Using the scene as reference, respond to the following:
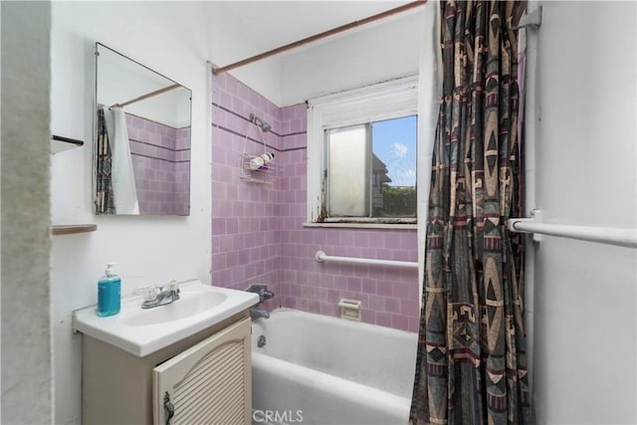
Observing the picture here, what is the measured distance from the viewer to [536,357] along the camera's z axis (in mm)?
868

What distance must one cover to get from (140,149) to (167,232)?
16.6 inches

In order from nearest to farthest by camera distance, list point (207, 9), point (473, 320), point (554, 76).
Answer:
1. point (554, 76)
2. point (473, 320)
3. point (207, 9)

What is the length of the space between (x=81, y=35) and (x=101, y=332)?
113cm

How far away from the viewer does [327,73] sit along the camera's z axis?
2.02 metres

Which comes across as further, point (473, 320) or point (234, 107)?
point (234, 107)

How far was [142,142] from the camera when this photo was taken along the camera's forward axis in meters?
1.24

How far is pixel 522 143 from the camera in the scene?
91cm

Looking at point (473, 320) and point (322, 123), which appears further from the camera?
point (322, 123)

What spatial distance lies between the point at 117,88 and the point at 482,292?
168 centimetres

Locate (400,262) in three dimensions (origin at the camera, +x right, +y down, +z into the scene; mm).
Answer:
(553, 335, 1758)

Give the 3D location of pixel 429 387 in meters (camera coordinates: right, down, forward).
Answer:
(0.41, 0.65, 0.97)

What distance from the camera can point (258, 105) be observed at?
196cm

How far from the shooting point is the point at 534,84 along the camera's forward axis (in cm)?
84

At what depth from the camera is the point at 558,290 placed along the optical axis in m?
0.71

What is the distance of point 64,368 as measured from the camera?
0.97 meters

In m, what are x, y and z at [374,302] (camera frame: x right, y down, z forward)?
(0.40, 0.64, 1.87)

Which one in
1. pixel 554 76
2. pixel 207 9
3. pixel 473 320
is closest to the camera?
pixel 554 76

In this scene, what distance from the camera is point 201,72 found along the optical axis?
1.54 meters

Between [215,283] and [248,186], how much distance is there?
27.3 inches

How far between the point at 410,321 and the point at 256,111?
72.7 inches

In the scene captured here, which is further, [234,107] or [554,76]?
[234,107]

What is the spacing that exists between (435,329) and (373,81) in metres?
1.64
